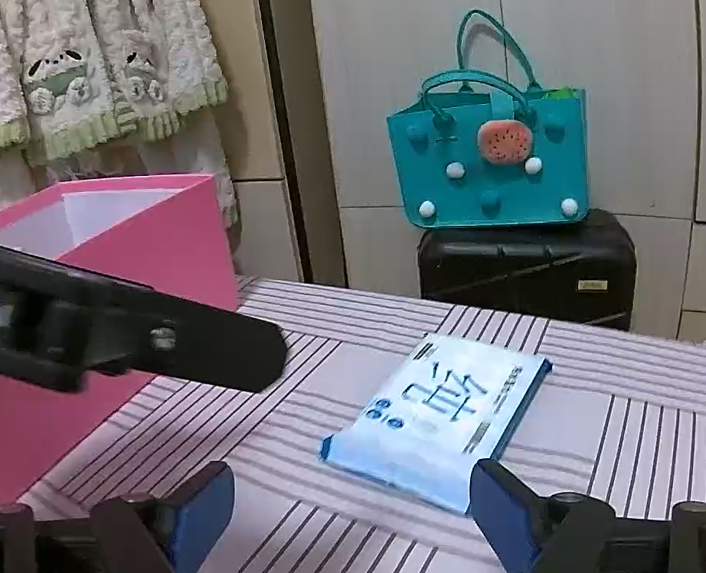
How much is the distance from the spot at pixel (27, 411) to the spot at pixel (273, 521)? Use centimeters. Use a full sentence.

The distance of the spot at pixel (27, 411) from the spot at pixel (273, 521) is about 15.0 centimeters.

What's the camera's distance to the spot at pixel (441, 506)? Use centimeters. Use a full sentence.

The distance from the camera to the spot at pixel (441, 506) is 24.6 centimeters.

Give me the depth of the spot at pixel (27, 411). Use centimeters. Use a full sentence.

The spot at pixel (27, 411) lies at roughly 27.1 centimeters from the camera.

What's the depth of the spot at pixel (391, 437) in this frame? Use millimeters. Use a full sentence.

From the viewpoint of this photo, the spot at pixel (391, 437) is 270 millimeters away.

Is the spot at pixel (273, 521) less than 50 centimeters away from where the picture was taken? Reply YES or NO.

YES

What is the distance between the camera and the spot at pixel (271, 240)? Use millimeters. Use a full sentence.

Measured from the camera, the spot at pixel (271, 240) is 1402 millimeters away.

